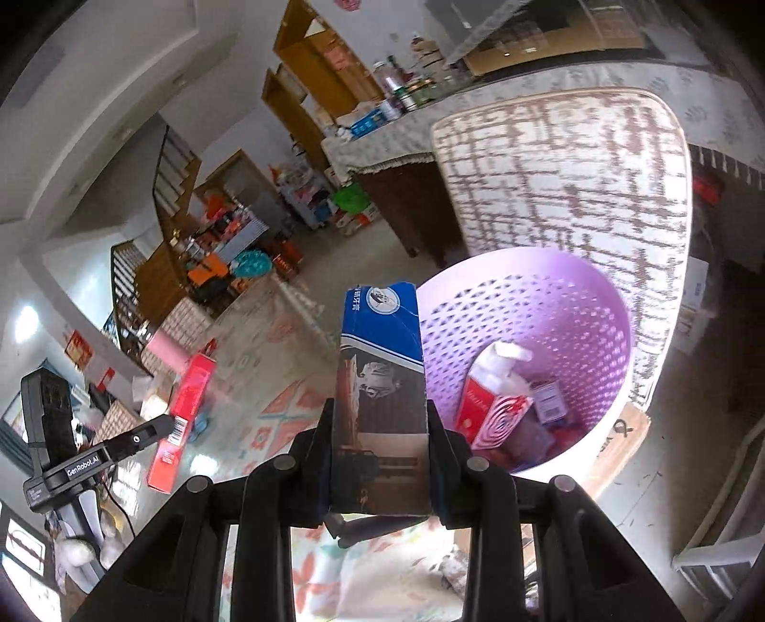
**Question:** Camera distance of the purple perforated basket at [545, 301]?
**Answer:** 26 cm

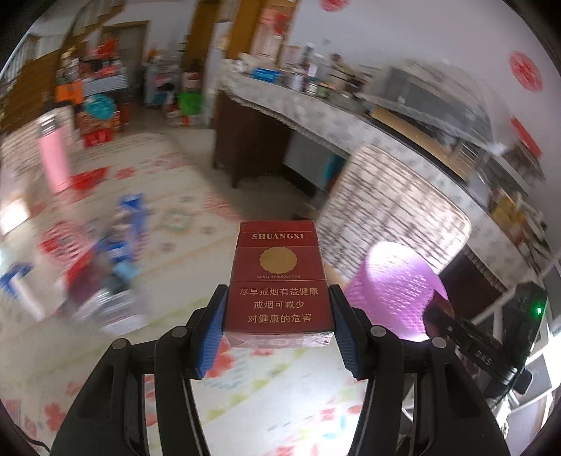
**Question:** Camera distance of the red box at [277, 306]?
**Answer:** 10 cm

